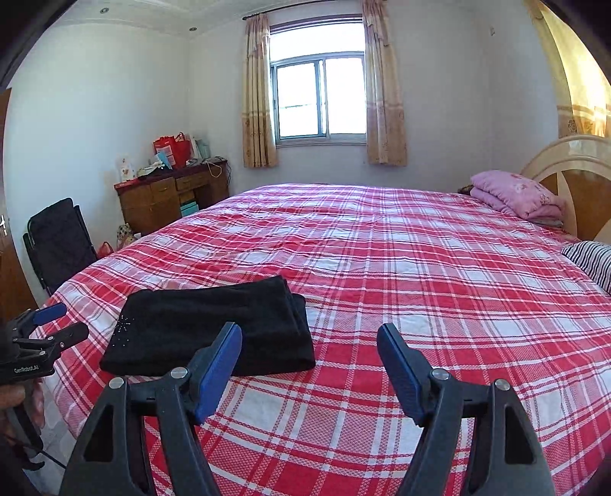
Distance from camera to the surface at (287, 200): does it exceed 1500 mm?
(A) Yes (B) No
(B) No
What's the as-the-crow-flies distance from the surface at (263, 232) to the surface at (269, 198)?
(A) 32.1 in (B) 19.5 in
(B) 19.5 in
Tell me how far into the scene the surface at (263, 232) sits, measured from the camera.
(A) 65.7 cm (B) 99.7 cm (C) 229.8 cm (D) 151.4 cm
(A) 65.7 cm
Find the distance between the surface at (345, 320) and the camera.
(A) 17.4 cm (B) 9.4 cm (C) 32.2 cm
(C) 32.2 cm
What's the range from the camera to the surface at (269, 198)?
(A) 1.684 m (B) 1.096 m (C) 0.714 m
(B) 1.096 m
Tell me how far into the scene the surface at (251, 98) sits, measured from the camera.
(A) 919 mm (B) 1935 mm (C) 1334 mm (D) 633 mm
(B) 1935 mm
